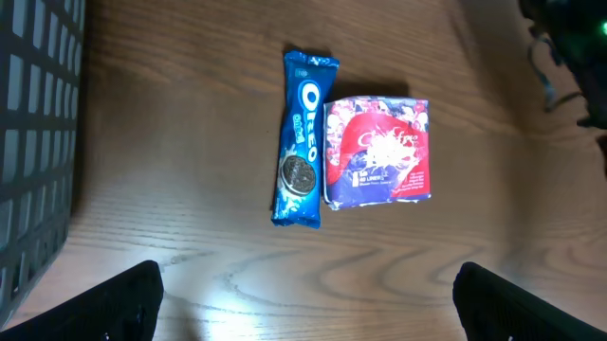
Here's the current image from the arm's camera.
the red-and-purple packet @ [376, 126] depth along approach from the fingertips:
0.254 metres
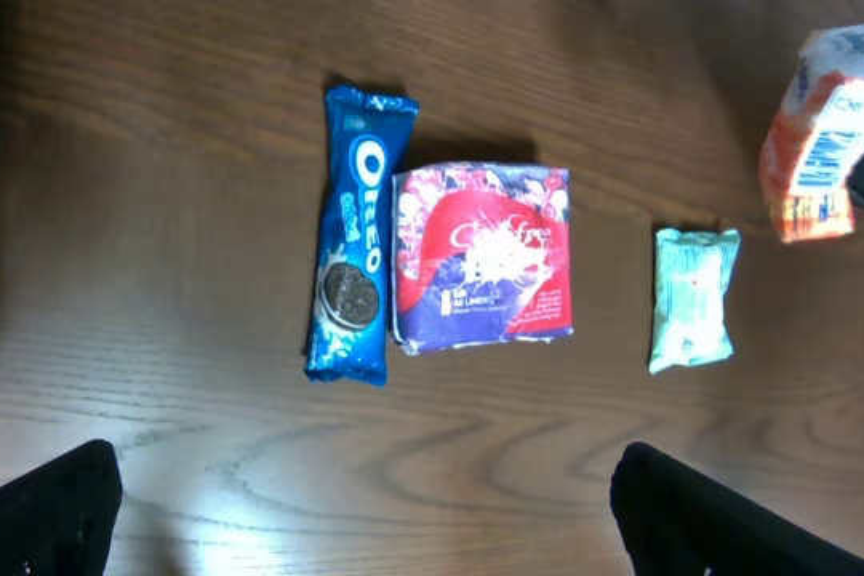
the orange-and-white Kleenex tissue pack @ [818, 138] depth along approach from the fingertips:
0.134 metres
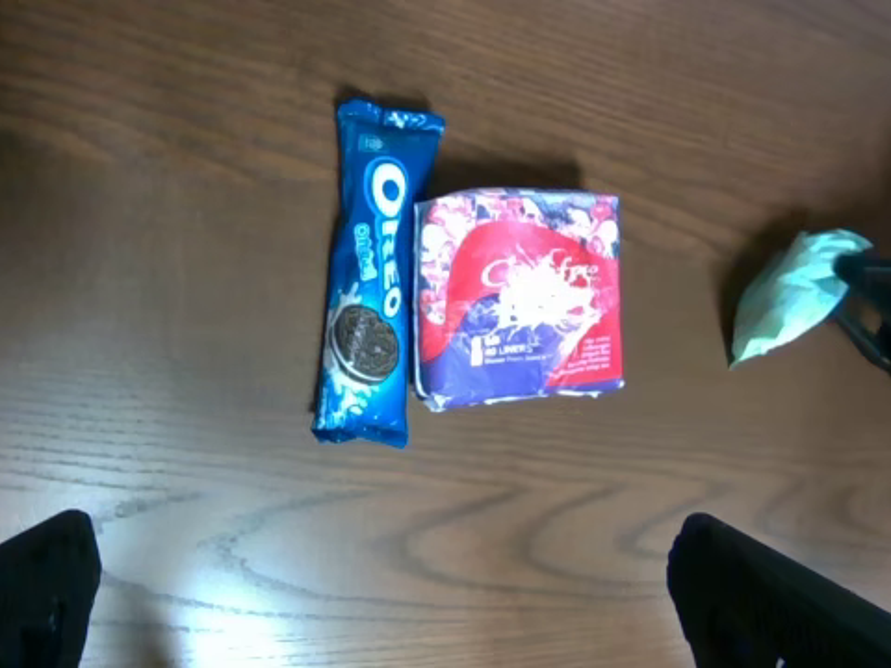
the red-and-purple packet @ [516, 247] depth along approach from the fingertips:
0.254 metres
